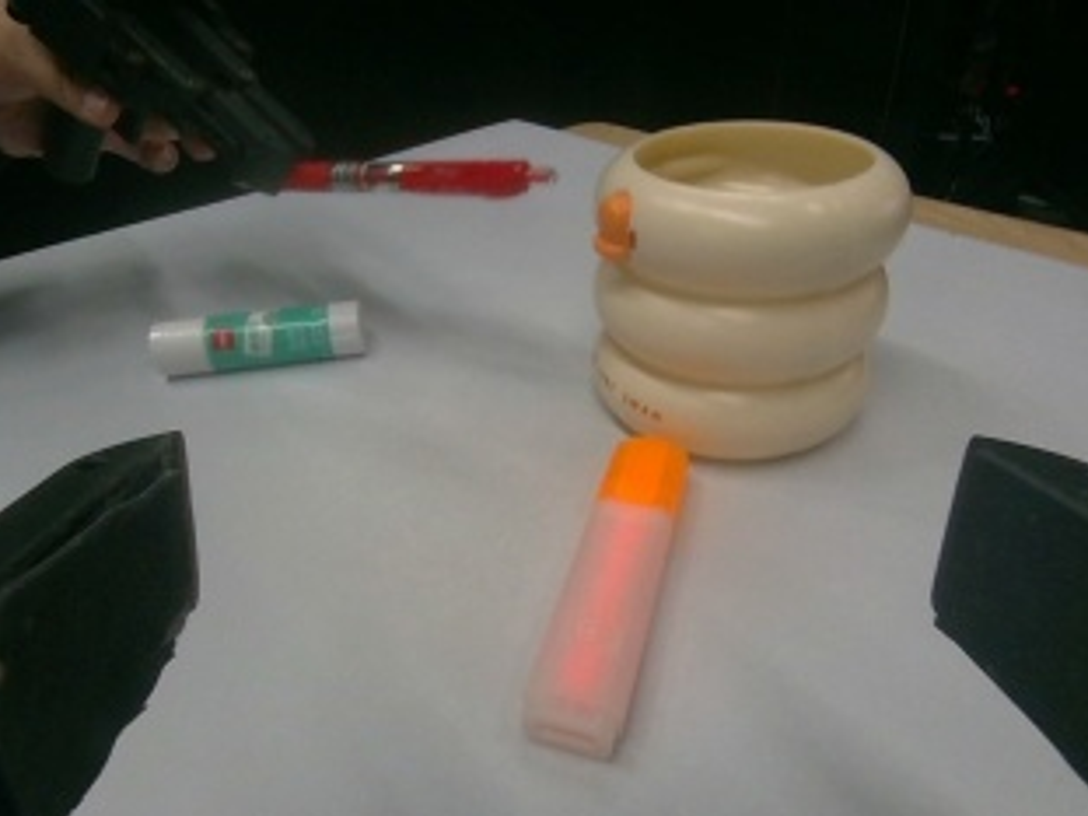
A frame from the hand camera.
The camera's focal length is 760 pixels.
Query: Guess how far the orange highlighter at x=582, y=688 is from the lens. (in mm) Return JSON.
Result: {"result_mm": 189}
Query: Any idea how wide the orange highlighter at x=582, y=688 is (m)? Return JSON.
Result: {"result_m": 0.025}
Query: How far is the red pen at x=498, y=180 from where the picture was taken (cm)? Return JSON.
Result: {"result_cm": 27.0}
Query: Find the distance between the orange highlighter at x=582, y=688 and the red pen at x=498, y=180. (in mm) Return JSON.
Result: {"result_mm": 173}
